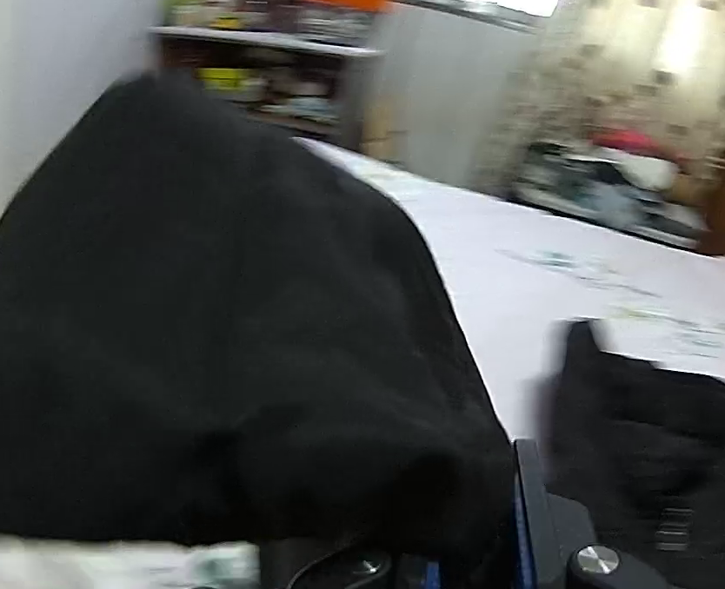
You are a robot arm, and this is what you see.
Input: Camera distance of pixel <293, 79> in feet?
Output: ~5.4 ft
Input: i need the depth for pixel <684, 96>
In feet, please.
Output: ~5.3 ft
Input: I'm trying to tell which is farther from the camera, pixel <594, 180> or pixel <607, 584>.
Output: pixel <594, 180>
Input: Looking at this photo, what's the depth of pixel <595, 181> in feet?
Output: ~5.2 ft
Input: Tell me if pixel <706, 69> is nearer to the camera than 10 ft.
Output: yes
